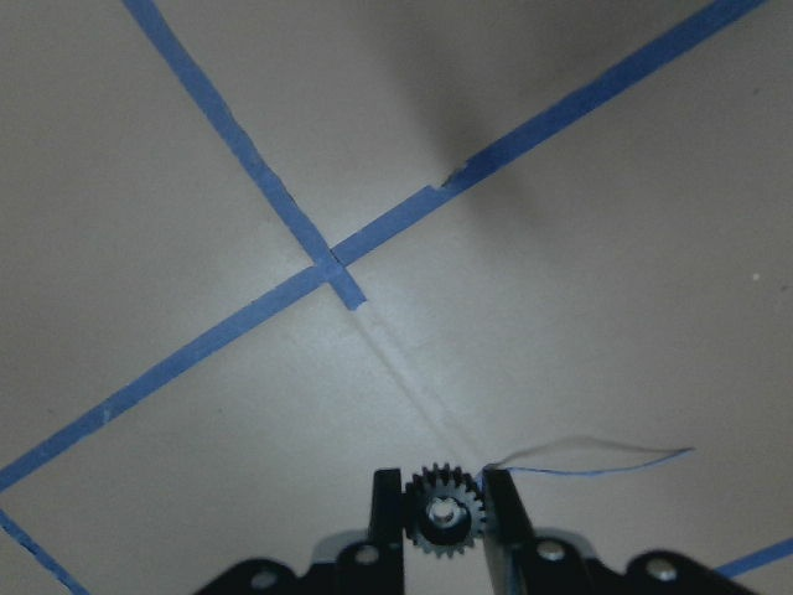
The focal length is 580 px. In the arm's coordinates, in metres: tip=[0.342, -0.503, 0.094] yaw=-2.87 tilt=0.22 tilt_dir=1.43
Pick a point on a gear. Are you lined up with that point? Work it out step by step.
Gear: pixel (444, 507)
Going straight down, the gripper lands at: (441, 505)
Gap right in the picture ≈ 0.000 m
Gap up in the picture ≈ 0.005 m
Picture right, in the arm's axes = (cos(yaw), sin(yaw)) = (cos(-2.87), sin(-2.87)) = (-0.963, -0.268)
Picture up, in the arm's axes = (-sin(yaw), cos(yaw)) = (0.268, -0.963)
Move = gap right × picture right + gap up × picture up = 0.000 × (-0.963, -0.268) + 0.005 × (0.268, -0.963) = (0.001, -0.005) m
Target = tip + move = (0.342, -0.503) + (0.001, -0.005) = (0.343, -0.508) m
Distance to move = √(0.001² + (-0.005)²) = 0.005 m
Lined up (within 0.02 m)? 0.005 < 0.02, so yes
